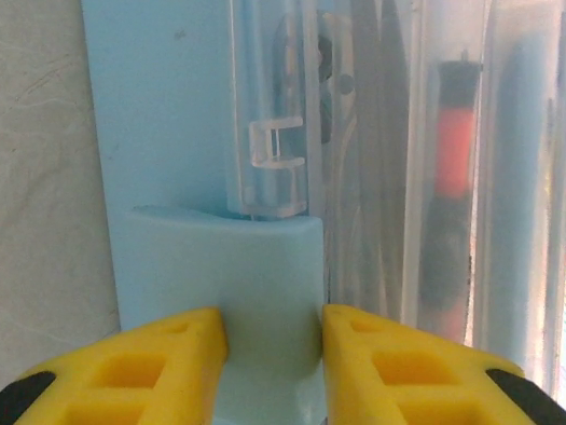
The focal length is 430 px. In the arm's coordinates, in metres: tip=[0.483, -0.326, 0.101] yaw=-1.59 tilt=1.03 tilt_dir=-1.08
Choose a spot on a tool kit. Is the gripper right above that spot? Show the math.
Tool kit: at (185, 69)
Where the gripper would land: (268, 327)
Offset right in the image ~ 0.001 m
Offset up in the image ~ 0.060 m
Image right, in the arm's axes = (cos(yaw), sin(yaw)) = (cos(-1.59), sin(-1.59)) = (-0.019, -1.000)
Image up, in the arm's axes = (-sin(yaw), cos(yaw)) = (1.000, -0.019)
Move = offset right * image right + offset up * image up = 0.001 * (-0.019, -1.000) + 0.060 * (1.000, -0.019) = (0.060, -0.002) m
Target = tip + move = (0.483, -0.326) + (0.060, -0.002) = (0.543, -0.328) m
Distance to move = sqrt(0.060**2 + (-0.002)**2) = 0.060 m
Lined up (within 0.02 m)? 0.060 >= 0.02, so no
